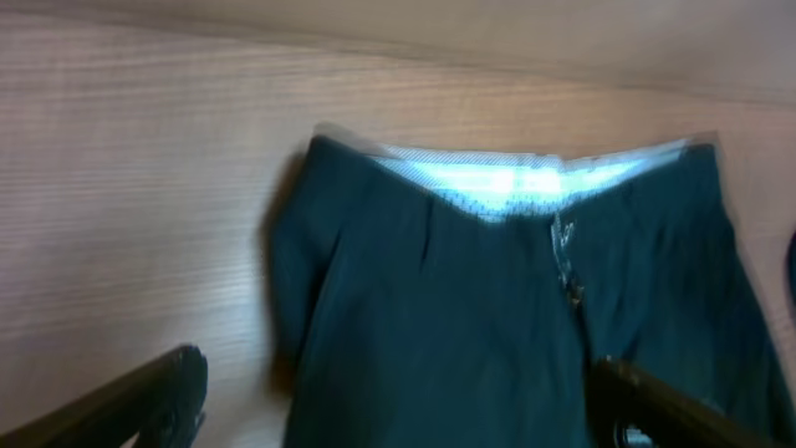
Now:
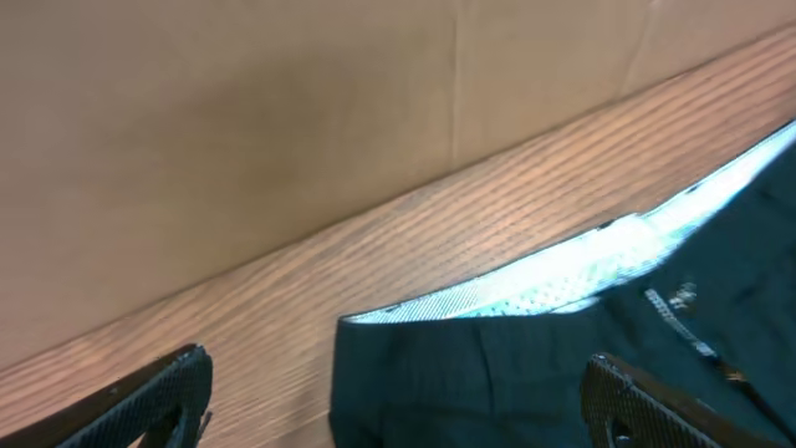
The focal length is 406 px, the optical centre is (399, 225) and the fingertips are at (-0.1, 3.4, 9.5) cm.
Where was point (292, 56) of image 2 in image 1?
out of view
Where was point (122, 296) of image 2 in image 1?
out of view
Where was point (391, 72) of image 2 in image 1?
out of view
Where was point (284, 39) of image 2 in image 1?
out of view
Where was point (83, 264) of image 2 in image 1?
out of view
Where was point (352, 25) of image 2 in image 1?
out of view
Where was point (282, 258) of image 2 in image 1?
[238, 50]
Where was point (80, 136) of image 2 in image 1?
out of view
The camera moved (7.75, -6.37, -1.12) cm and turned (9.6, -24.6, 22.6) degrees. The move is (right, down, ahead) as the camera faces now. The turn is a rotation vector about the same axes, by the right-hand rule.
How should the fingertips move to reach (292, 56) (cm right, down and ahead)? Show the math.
Match in image 1: out of view, so can't triangulate
Depth by eye ~ 18.2 cm
Right of the camera = (x - centre x) * depth / focal length = (292 - 399) * 18.2 / 406 = -4.8 cm
Down from the camera = (y - centre y) * depth / focal length = (56 - 225) * 18.2 / 406 = -7.6 cm
Offset = (right, down, depth) - fingertips = (-4.8, -7.6, 18.2) - (-0.1, 3.4, 9.5) = (-4.7, -11.0, 8.7) cm
Would closing now pinch that exact spot? no
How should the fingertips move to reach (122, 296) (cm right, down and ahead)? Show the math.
Match in image 1: out of view, so can't triangulate
Depth by eye ~ 27.7 cm
Right of the camera ~ -19.2 cm
Down from the camera ~ 4.9 cm
Offset = (right, down, depth) - fingertips = (-19.2, 4.9, 27.7) - (-0.1, 3.4, 9.5) = (-19.1, 1.5, 18.2) cm
Would closing now pinch that exact spot? no
